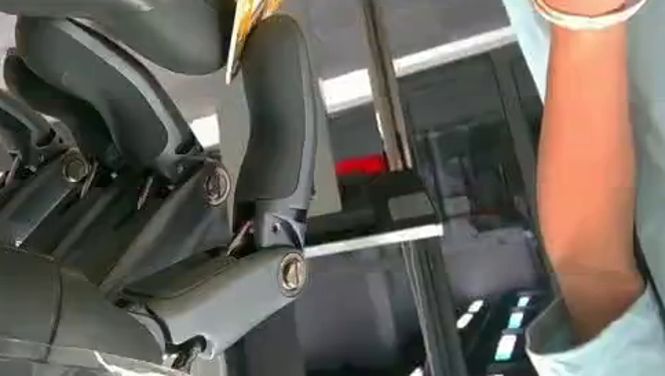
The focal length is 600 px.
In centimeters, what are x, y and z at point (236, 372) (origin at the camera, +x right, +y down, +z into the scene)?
(-65.2, 122.8, 400.3)

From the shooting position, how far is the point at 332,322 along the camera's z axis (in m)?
4.772

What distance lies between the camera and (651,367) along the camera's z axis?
18.73 inches

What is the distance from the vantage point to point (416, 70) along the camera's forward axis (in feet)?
11.895

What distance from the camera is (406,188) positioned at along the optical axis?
118.1 cm

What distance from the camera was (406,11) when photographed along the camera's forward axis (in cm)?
285.0

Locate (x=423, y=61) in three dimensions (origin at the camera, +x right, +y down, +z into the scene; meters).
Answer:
(0.513, -0.735, 3.503)

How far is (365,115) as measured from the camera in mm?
3985

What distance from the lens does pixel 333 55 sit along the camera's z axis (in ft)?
10.719

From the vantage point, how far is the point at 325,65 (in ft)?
11.046

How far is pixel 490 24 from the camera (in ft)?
10.567
